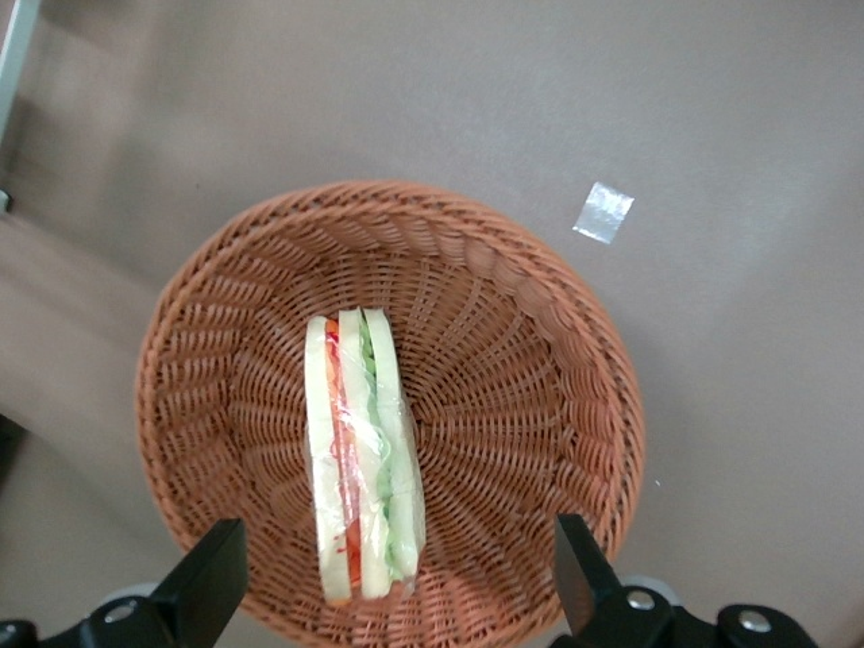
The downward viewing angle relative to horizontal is 77 deg.
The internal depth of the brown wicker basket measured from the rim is 4.6 centimetres.
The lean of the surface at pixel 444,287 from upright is 86 deg.
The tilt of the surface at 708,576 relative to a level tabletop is 0 deg.
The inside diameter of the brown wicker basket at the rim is 25.7 centimetres.
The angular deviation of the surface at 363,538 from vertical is 65 deg.
